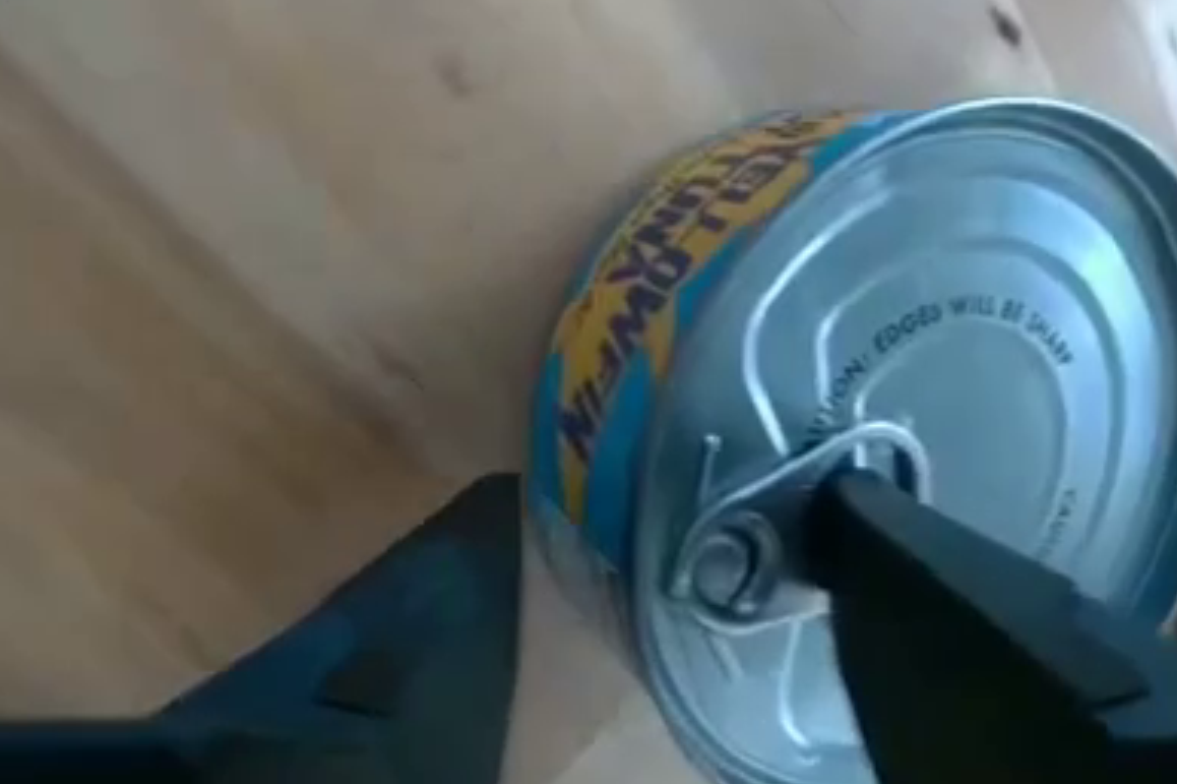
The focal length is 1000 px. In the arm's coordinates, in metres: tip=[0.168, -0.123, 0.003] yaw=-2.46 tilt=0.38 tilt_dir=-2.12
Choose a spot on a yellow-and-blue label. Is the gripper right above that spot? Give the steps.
Yellow-and-blue label: at (641, 294)
Where the gripper would land: (688, 515)
Offset right in the picture ≈ -0.006 m
Offset up in the picture ≈ 0.026 m
Picture right, in the arm's axes = (cos(yaw), sin(yaw)) = (cos(-2.46), sin(-2.46)) = (-0.777, -0.630)
Picture up, in the arm's axes = (-sin(yaw), cos(yaw)) = (0.630, -0.777)
Move = offset right × picture right + offset up × picture up = -0.006 × (-0.777, -0.630) + 0.026 × (0.630, -0.777) = (0.021, -0.016) m
Goal = tip + move = (0.168, -0.123) + (0.021, -0.016) = (0.189, -0.139) m
Length of the move = √(0.021² + (-0.016)²) = 0.026 m
Lined up (within 0.02 m)? 0.026 ≥ 0.02, so no
